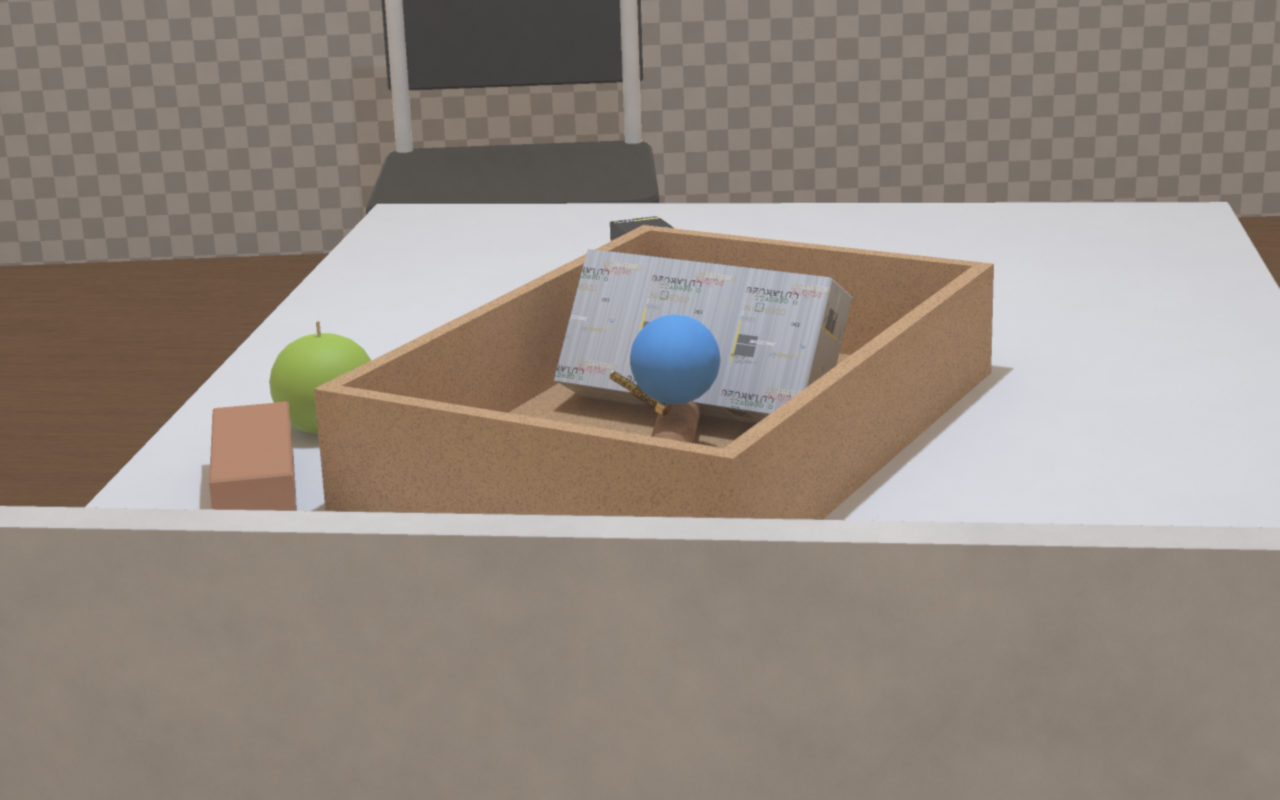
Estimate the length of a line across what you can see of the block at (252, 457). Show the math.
Physical span ≈ 4.6 cm
Edges: (210, 460), (293, 456)
Span in pixels = √((293 - 210)² + (460 - 456)²) = 83 px
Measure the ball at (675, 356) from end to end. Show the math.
Physical span ≈ 5.2 cm
Edges: (675, 314), (675, 404)
Span in pixels = 404 - 314 = 90 px
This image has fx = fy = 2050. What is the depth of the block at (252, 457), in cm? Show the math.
Distance from the camera = focal length · physical span / span in pixels = 2050 · 4.6 / 83 = 113.6 cm
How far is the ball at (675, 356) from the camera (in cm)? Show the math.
Distance from the camera = focal length · physical span / span in pixels = 2050 · 5.2 / 90 = 118.4 cm
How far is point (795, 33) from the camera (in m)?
4.418
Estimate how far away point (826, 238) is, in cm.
168.4
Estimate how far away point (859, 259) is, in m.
1.364
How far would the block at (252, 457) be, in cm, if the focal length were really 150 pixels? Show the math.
Distance from the camera = focal length · physical span / span in pixels = 150 · 4.6 / 83 = 8.3 cm
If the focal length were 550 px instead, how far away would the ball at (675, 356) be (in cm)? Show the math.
Distance from the camera = focal length · physical span / span in pixels = 550 · 5.2 / 90 = 31.8 cm
